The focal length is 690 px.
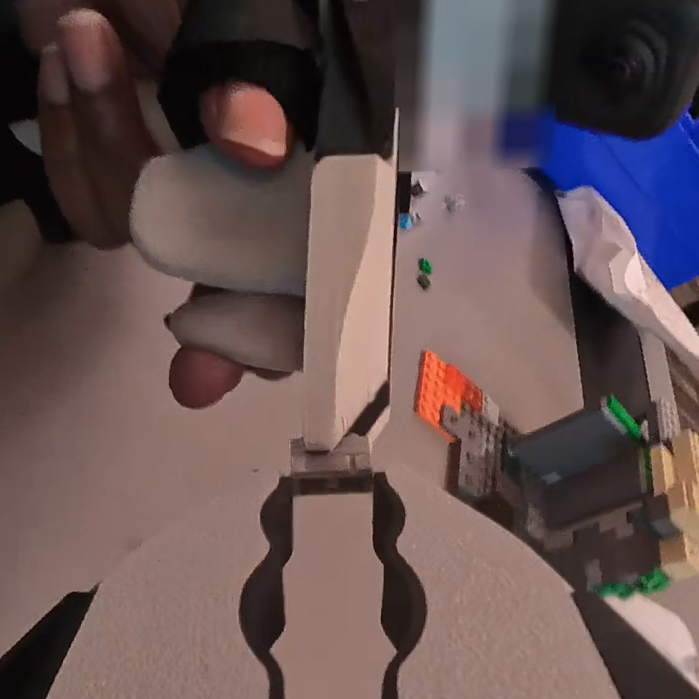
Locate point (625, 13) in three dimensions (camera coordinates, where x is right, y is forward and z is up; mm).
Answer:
(71, 207, 81)

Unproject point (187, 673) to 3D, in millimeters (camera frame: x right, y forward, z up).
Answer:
(-19, 74, -38)

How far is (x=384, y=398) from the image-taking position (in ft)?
0.489

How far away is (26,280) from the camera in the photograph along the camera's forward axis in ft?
0.808

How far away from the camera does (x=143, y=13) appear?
201 mm

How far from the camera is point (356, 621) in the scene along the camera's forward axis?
272 mm

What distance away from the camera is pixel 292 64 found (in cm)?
15.5

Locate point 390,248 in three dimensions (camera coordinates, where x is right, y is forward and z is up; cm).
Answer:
(0.8, 14.3, 1.7)

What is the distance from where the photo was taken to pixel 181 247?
15.3 cm

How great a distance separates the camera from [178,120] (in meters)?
0.161

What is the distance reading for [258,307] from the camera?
0.181 meters

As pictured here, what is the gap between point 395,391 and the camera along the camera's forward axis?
37.4 centimetres
